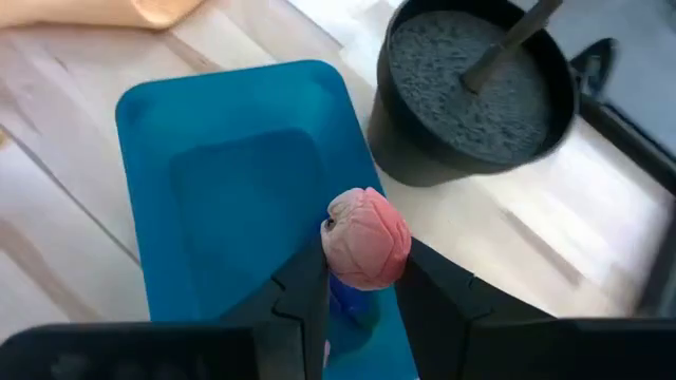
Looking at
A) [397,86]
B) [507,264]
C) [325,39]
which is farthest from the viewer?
[325,39]

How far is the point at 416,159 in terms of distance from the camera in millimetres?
225

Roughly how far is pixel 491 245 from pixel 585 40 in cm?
30.6

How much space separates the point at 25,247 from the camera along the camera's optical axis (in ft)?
0.680

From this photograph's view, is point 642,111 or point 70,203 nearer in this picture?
point 70,203

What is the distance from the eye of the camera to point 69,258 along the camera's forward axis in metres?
0.210

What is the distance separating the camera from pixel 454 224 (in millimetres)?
278

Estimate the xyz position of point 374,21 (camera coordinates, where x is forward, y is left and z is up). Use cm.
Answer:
(33.2, -3.7, 16.1)

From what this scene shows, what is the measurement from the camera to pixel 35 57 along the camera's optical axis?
24.5 cm

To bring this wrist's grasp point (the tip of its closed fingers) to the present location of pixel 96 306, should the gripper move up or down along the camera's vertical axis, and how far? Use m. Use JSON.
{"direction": "down", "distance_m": 0.053}

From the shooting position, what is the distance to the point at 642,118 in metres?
0.384

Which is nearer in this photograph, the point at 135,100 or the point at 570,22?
the point at 135,100

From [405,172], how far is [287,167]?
0.287 feet

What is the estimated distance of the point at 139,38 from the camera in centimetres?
26.8

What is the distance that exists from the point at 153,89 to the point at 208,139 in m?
0.059

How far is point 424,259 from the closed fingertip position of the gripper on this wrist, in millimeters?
26

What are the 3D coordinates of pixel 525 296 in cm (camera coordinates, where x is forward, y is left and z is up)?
(27.5, -15.3, -8.7)

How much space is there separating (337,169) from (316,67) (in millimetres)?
75

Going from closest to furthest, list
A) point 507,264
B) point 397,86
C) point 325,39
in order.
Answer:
point 397,86 < point 507,264 < point 325,39

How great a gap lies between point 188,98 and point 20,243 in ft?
0.444

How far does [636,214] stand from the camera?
33.3 centimetres

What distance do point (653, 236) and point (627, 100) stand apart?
161mm

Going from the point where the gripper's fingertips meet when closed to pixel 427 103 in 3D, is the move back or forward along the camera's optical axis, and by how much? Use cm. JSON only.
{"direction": "forward", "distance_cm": 9.1}

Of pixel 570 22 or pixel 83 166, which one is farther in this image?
pixel 570 22

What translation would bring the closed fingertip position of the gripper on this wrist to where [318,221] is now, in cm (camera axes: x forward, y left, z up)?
(14.4, 2.3, -0.6)

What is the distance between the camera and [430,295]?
0.246 feet

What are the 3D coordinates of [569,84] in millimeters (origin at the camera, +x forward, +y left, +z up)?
(216, -148, 66)
